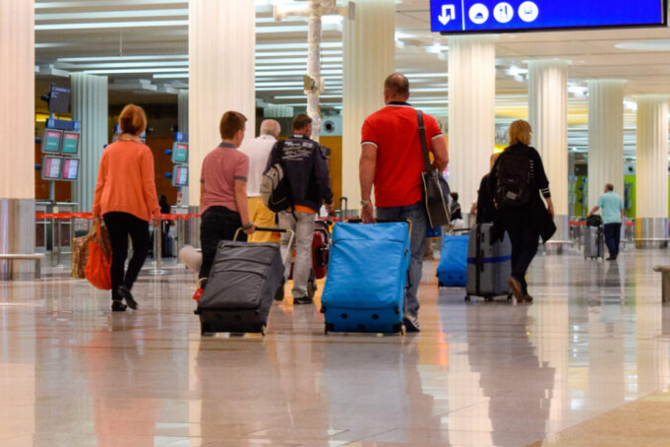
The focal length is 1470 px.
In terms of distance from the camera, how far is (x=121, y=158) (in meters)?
11.8

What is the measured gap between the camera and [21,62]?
18399 millimetres

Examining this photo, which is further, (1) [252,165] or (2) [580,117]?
(2) [580,117]

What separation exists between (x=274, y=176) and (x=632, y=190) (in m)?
59.1

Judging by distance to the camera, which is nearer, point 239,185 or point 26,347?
point 26,347

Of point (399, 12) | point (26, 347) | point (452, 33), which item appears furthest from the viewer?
point (399, 12)

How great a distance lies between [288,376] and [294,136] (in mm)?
5593

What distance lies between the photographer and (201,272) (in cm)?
1218

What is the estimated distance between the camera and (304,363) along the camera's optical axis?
7698 mm

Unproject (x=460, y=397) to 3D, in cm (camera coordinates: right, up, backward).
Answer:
(53, -73, -619)

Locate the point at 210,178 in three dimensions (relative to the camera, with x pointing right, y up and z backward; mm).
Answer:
(-985, 353, -11529)

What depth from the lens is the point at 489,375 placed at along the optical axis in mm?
7092

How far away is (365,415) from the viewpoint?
18.3ft

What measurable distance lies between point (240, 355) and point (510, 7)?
351 inches

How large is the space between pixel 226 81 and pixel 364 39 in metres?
6.22

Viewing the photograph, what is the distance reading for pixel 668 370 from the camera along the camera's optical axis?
7.28 m

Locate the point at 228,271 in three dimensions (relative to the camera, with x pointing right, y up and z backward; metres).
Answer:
(-0.70, -0.31, -9.62)

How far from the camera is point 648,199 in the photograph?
4935 cm

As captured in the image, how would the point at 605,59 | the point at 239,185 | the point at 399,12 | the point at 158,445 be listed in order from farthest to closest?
the point at 605,59 > the point at 399,12 > the point at 239,185 > the point at 158,445

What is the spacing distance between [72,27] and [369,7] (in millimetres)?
7066

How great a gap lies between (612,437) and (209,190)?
6.99m

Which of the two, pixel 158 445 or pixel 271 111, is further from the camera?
pixel 271 111

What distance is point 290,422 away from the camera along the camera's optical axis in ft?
17.7
